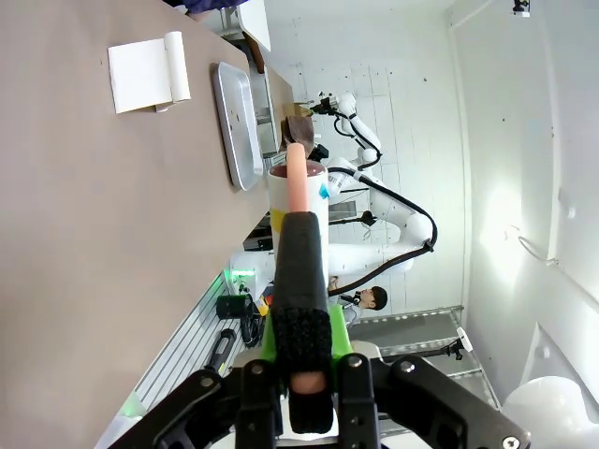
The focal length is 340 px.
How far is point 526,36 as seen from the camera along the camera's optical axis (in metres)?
1.836

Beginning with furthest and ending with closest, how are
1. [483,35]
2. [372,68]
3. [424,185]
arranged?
1. [424,185]
2. [372,68]
3. [483,35]

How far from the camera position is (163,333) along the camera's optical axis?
480mm

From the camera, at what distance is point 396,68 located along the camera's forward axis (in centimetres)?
366.1

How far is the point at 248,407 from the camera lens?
0.088 metres

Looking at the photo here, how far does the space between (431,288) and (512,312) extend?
5.611 ft

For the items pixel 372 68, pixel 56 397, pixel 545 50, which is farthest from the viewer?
pixel 372 68

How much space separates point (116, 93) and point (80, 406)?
404 mm

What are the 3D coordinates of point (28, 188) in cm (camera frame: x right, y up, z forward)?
(-27.3, 5.3, 25.1)

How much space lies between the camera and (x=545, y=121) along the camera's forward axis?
192.0 cm

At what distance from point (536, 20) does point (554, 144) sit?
934 mm

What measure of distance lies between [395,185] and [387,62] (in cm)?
156.6

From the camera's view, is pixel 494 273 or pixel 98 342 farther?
pixel 494 273

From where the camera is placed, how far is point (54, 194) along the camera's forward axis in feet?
0.947

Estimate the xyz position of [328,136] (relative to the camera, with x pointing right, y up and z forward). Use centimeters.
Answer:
(26.0, 124.6, 383.2)

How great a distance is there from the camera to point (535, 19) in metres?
1.627

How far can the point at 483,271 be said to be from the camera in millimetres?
3647

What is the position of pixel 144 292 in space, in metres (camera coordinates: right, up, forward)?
(-0.232, -0.072, 0.447)

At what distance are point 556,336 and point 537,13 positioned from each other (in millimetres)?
2390

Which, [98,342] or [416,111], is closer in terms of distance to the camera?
[98,342]

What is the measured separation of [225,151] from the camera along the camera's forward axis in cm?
84.9

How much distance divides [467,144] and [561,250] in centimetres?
213.8

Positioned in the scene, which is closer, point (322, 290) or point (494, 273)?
point (322, 290)
